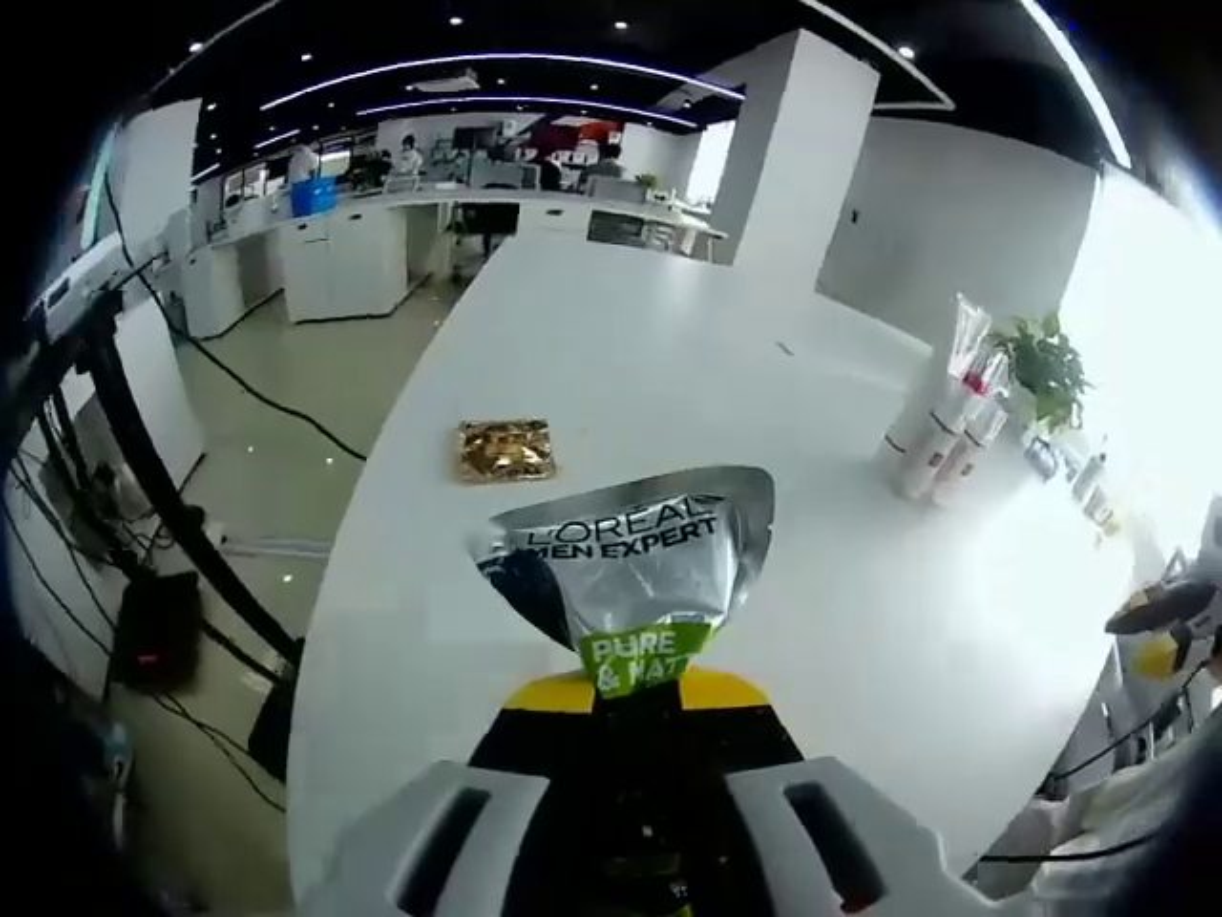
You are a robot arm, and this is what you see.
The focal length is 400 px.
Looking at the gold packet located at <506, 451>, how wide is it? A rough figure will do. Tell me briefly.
About 6 cm.
